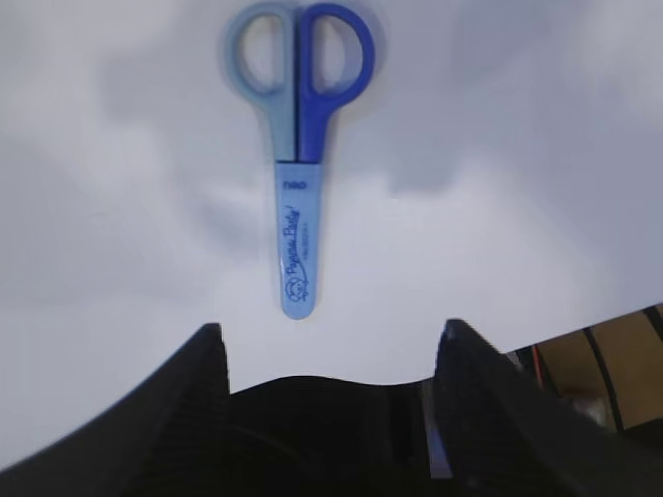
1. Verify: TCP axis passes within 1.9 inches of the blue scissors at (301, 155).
yes
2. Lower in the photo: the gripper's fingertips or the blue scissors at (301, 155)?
the gripper's fingertips
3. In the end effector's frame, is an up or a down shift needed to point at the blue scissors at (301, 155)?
up
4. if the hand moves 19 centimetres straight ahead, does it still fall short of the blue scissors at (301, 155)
no
